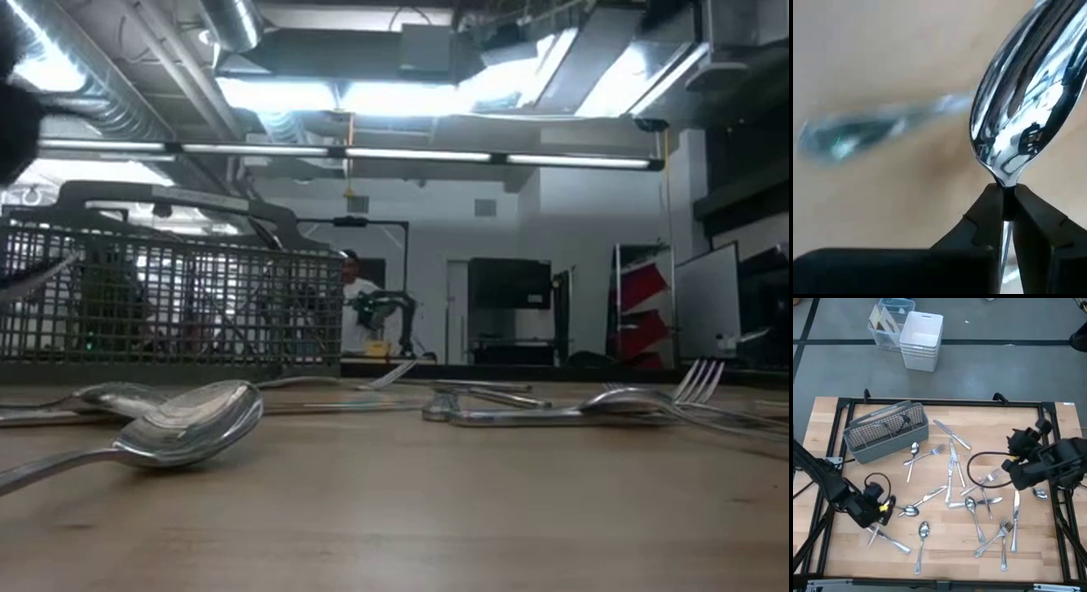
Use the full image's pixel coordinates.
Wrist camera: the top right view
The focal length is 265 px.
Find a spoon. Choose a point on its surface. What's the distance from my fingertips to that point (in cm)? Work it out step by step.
Where the fingertips would meet: pixel (997, 196), depth ≈ 11.0 cm
Spoon: pixel (1036, 82), depth ≈ 9.6 cm
Ahead = object depth − fingertip depth = 9.6 − 11.0 = -1.4 cm
Right of the fingertips ≈ 1.3 cm
Down from the fingertips ≈ -4.3 cm
Straight-line distance = √(ahead² + right² + down²) = √((-1.4)² + 1.3² + (-4.3)²) = 4.7 cm
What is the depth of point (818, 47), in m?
0.12
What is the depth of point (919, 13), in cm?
13.0
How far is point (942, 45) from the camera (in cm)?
13.7
